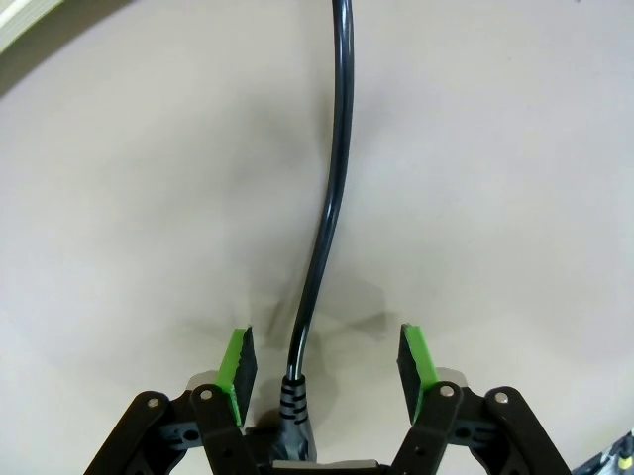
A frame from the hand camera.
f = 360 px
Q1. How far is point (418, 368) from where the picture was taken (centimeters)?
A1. 10.7

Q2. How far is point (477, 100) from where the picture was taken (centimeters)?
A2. 13.9

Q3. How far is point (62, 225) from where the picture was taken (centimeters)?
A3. 14.8

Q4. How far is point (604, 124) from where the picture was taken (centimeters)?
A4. 14.1

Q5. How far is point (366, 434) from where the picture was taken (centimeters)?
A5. 18.4

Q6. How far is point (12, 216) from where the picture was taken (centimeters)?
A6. 14.5

